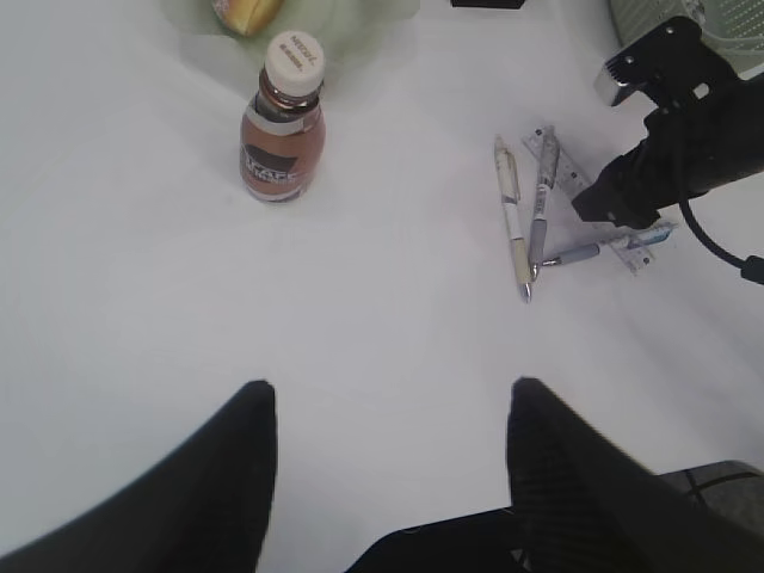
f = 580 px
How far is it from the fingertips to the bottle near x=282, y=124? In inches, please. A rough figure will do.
11 inches
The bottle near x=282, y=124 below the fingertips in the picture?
no
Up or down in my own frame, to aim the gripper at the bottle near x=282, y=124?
up
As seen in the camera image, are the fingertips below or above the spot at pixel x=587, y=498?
above
